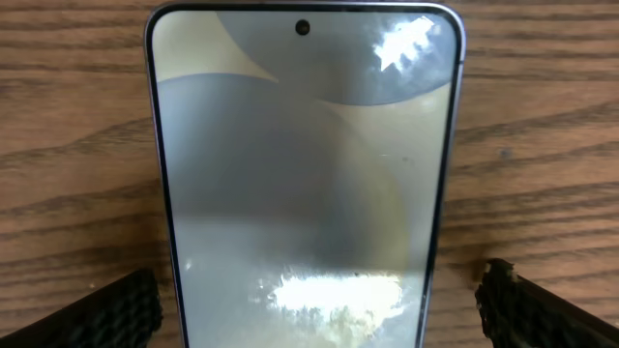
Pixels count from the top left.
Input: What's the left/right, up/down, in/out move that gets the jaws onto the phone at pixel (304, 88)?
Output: 0.001 m to the left, 0.057 m up and 0.011 m forward
